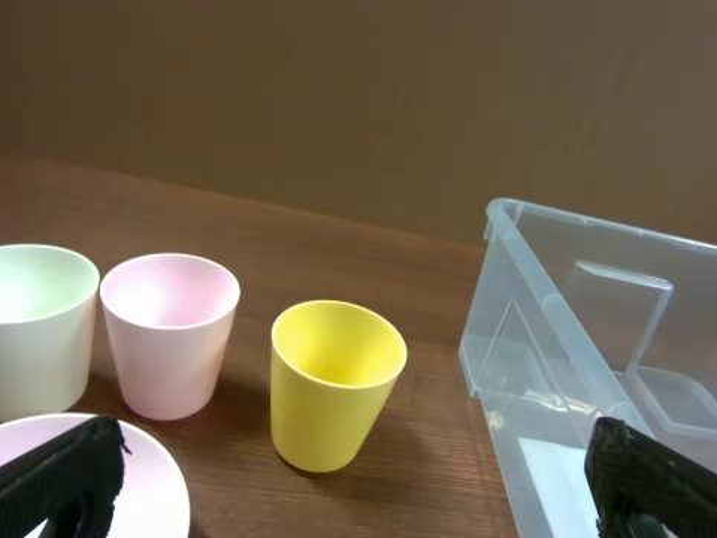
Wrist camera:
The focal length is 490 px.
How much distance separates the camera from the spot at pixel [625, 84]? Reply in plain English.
Somewhere near 54.9 centimetres.
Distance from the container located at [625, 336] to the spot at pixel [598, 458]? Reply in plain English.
Around 39.6 centimetres.
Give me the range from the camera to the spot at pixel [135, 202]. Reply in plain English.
That's 54.3 centimetres.
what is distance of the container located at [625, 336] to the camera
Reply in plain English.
Estimated at 43.5 centimetres.
